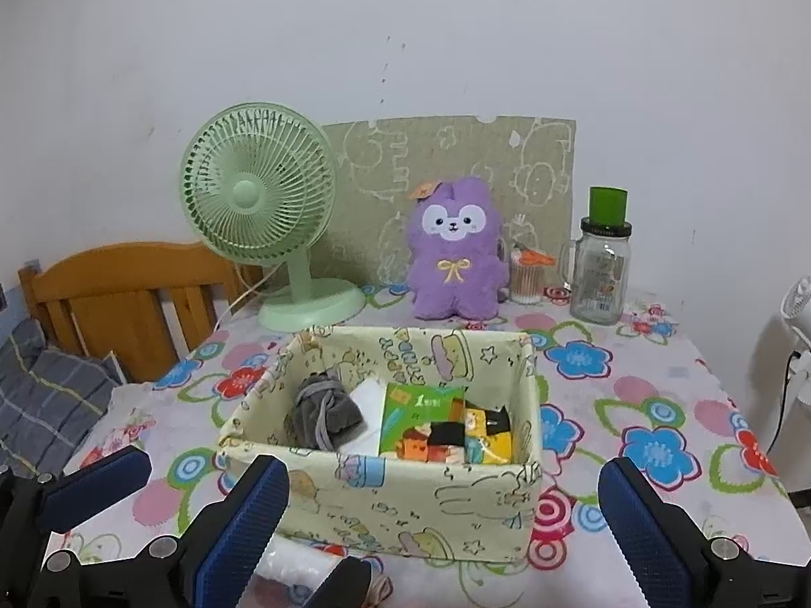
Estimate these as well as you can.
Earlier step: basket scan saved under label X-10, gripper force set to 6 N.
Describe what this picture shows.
A table with a floral cover holds a patterned fabric basket with a few items in it, with a fan, a plush toy and a glass jar behind it and dark gripper parts in the foreground.

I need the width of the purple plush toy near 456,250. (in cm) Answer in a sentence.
That'd be about 12.9 cm.

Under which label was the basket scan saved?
X-10

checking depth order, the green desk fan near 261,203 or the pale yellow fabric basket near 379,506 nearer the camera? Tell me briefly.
The pale yellow fabric basket.

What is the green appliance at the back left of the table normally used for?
Blowing air to cool people

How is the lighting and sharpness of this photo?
The scene is evenly lit and clear enough to make out the main objects, though the image is a little soft.

